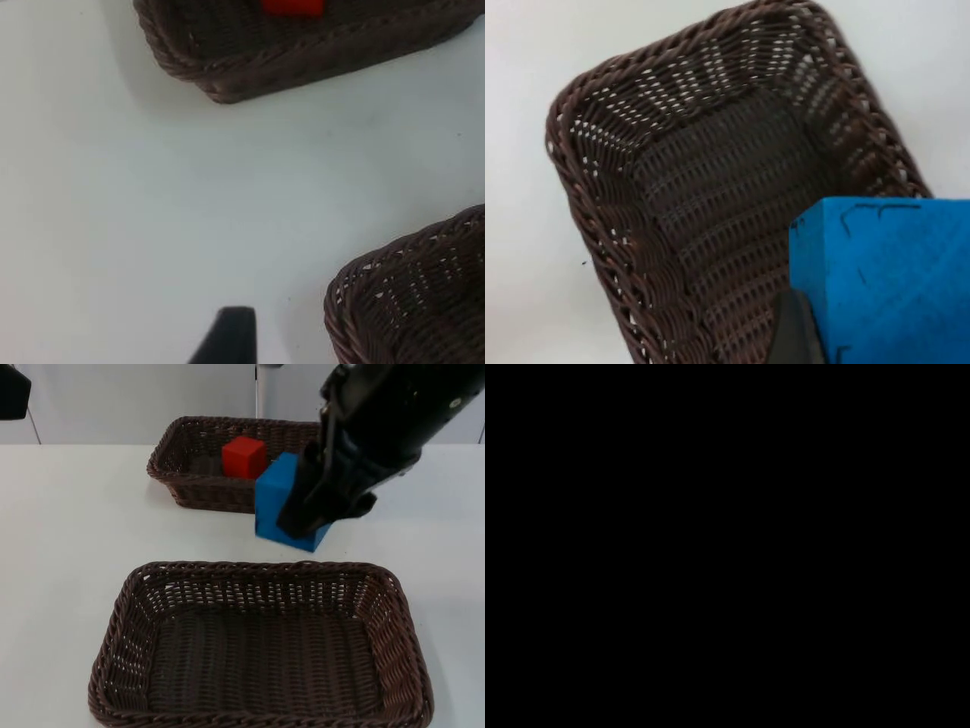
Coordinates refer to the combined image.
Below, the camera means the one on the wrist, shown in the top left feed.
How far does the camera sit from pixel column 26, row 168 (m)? 0.534 m.
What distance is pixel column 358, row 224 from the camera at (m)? 0.490 m.
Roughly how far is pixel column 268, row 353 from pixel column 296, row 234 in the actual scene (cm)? 8.7 cm.
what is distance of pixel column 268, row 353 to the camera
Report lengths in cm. 44.6 cm.
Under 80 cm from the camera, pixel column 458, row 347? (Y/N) Y.
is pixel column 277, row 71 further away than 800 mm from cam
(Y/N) N.
